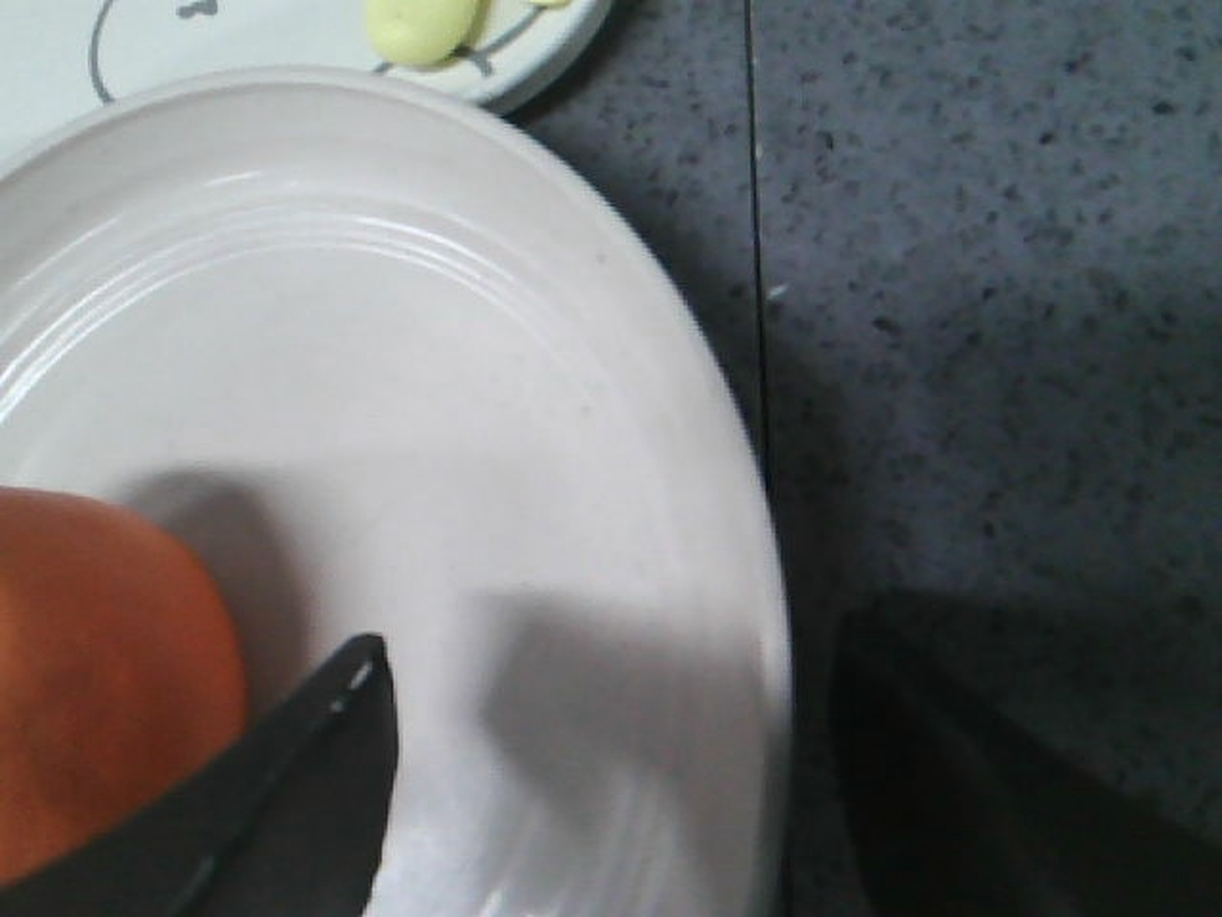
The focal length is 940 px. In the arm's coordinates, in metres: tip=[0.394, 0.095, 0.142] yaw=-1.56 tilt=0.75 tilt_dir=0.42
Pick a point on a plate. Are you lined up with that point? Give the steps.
Plate: at (325, 323)
Where the gripper would land, going straight down: (658, 698)
Error right in the image ≈ -0.062 m
Error up in the image ≈ 0.068 m
Image right, in the arm's axes = (cos(yaw), sin(yaw)) = (cos(-1.56), sin(-1.56)) = (0.011, -1.000)
Image up, in the arm's axes = (-sin(yaw), cos(yaw)) = (1.000, 0.011)
Move = error right * image right + error up * image up = -0.062 * (0.011, -1.000) + 0.068 * (1.000, 0.011) = (0.067, 0.063) m
Goal = tip + move = (0.394, 0.095) + (0.067, 0.063) = (0.461, 0.158) m
Distance to move = sqrt(0.067^2 + 0.063^2) = 0.092 m
Lined up (within 0.02 m)? 0.092 >= 0.02, so no
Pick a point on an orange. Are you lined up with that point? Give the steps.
Orange: at (121, 660)
Where the gripper would land, going straight down: (658, 698)
Error right in the image ≈ -0.064 m
Error up in the image ≈ 0.006 m
Image right, in the arm's axes = (cos(yaw), sin(yaw)) = (cos(-1.56), sin(-1.56)) = (0.011, -1.000)
Image up, in the arm's axes = (-sin(yaw), cos(yaw)) = (1.000, 0.011)
Move = error right * image right + error up * image up = -0.064 * (0.011, -1.000) + 0.006 * (1.000, 0.011) = (0.005, 0.064) m
Goal = tip + move = (0.394, 0.095) + (0.005, 0.064) = (0.399, 0.159) m
Distance to move = sqrt(0.005^2 + 0.064^2) = 0.064 m
Lined up (within 0.02 m)? 0.064 >= 0.02, so no
